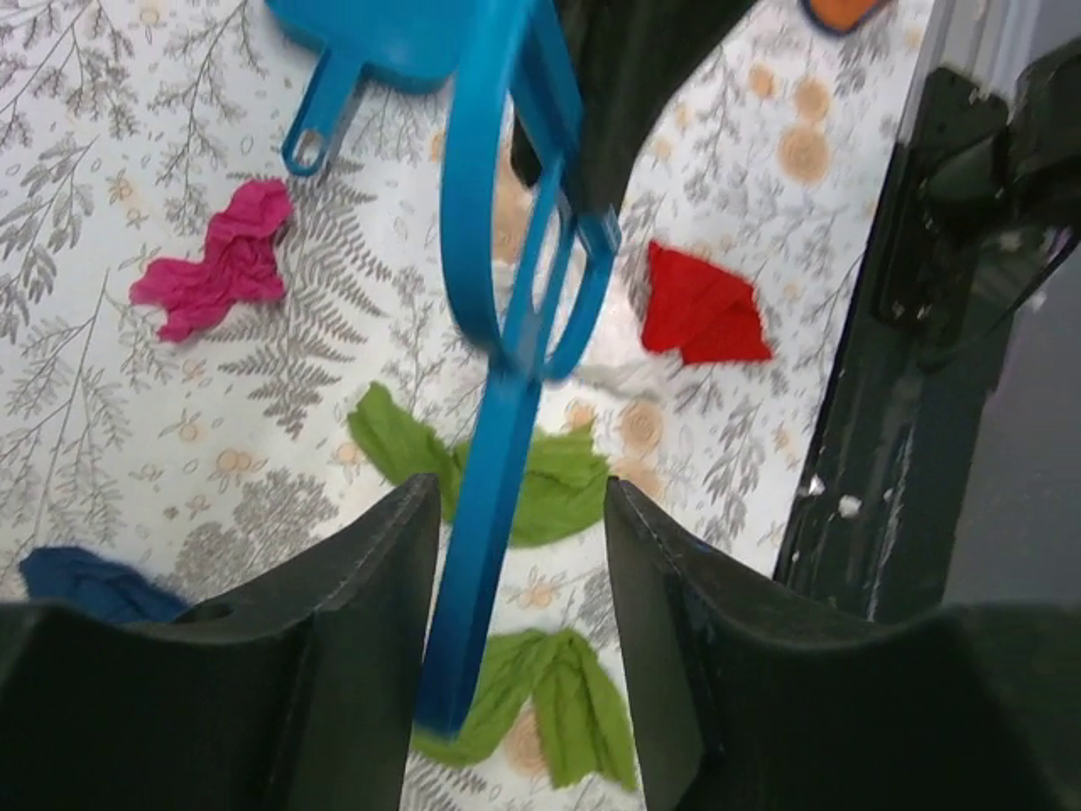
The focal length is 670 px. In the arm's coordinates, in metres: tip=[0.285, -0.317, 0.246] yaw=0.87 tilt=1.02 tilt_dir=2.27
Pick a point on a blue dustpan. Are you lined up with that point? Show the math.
Blue dustpan: pixel (399, 43)
Where the gripper would land if it went straight down: (419, 491)
Error right in the picture ≈ -0.018 m
Error up in the picture ≈ 0.254 m
Picture right, in the arm's axes = (cos(yaw), sin(yaw)) = (cos(0.87), sin(0.87)) = (0.645, 0.764)
Picture up, in the arm's axes = (-sin(yaw), cos(yaw)) = (-0.764, 0.645)
Move = error right × picture right + error up × picture up = -0.018 × (0.645, 0.764) + 0.254 × (-0.764, 0.645) = (-0.206, 0.150) m
New position = tip + move = (0.285, -0.317) + (-0.206, 0.150) = (0.079, -0.167) m
Length of the move = √((-0.206)² + 0.150²) = 0.255 m
Lined up (within 0.02 m)? 0.255 ≥ 0.02, so no
